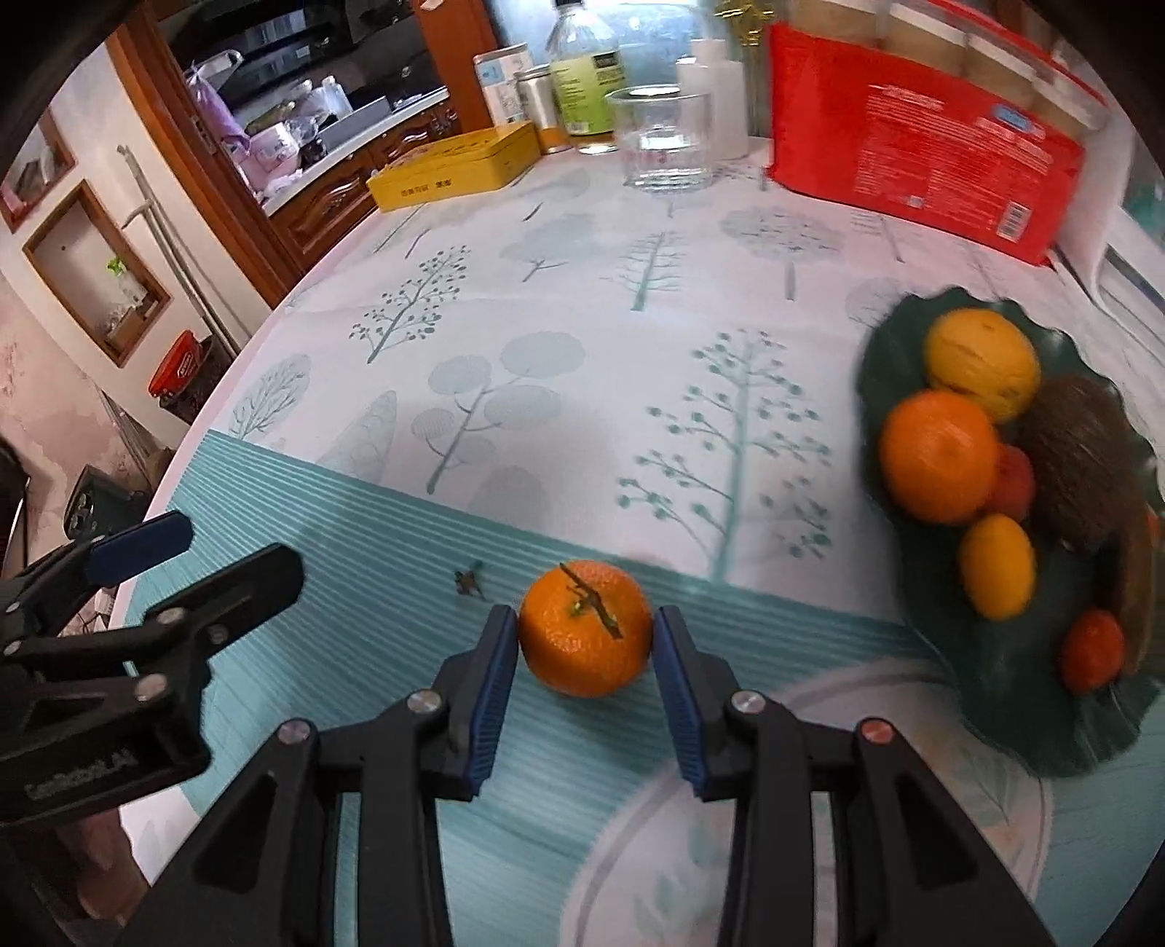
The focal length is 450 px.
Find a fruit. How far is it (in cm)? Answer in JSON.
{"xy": [584, 619], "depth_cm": 11.5}
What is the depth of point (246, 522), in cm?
21.3
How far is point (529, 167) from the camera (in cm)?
37.2
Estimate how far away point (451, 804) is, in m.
0.128
